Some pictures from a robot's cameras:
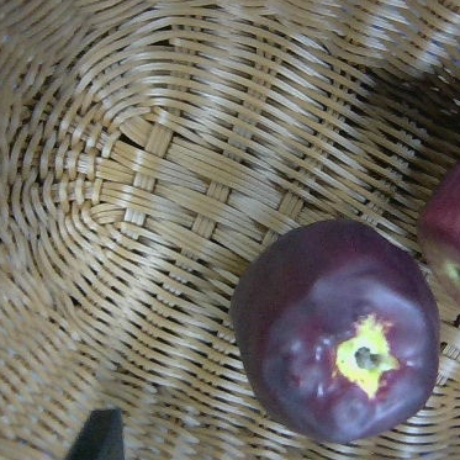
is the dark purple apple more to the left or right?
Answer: right
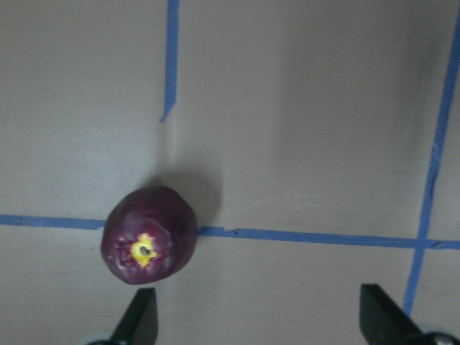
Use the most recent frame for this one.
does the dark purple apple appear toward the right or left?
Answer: left
